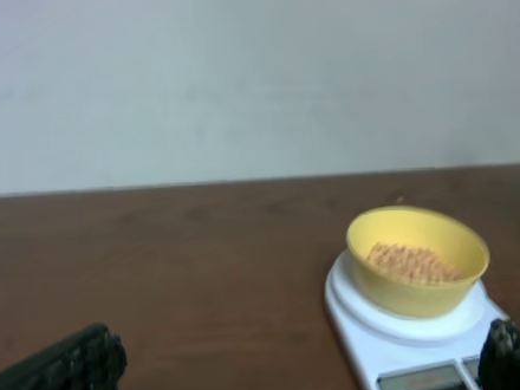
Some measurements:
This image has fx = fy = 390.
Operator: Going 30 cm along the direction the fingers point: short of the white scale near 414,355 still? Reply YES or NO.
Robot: NO
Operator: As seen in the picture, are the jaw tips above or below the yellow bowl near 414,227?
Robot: below
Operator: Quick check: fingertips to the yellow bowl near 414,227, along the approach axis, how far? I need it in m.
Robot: 0.267
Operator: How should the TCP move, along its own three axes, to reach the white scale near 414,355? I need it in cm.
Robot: 8.5 to the right / 15.8 down / 14.7 forward
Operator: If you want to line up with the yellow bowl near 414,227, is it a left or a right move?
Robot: right
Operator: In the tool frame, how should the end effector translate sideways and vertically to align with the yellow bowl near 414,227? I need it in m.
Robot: 0.109 to the right / 0.111 down
